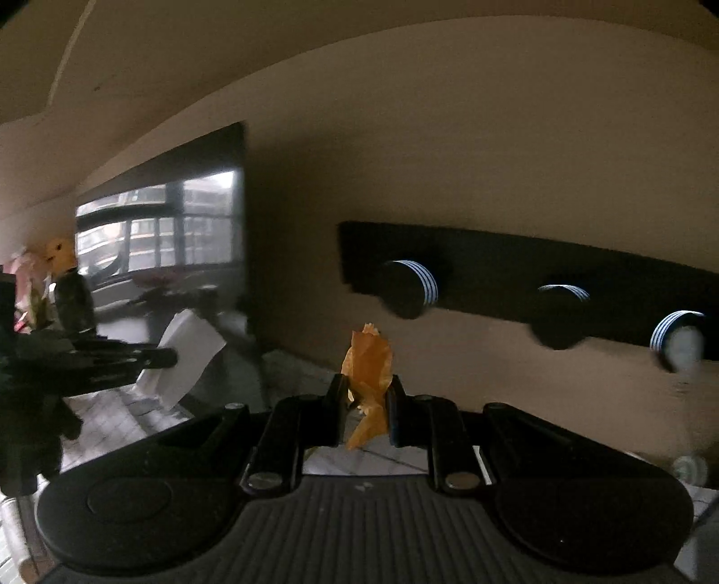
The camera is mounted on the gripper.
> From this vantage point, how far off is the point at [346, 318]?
roughly 0.429m
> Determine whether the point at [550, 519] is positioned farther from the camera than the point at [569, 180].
no
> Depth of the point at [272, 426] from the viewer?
roughly 0.079m
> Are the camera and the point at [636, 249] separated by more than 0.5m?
no
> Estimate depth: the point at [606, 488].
roughly 0.046m
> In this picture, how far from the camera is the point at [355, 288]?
roughly 0.400m
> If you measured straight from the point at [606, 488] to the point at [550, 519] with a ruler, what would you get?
roughly 0.016m
